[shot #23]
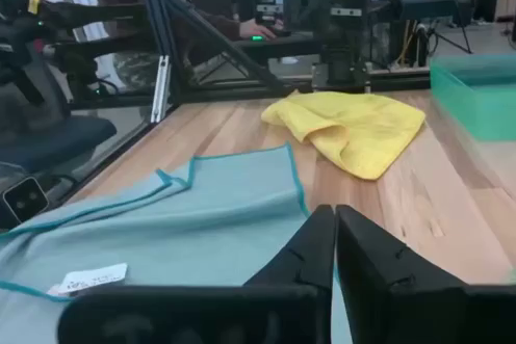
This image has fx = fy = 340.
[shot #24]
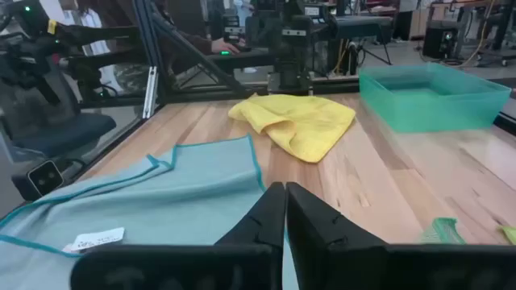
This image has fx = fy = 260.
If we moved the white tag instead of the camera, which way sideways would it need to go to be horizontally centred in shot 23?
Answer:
right
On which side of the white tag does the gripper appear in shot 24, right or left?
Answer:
right
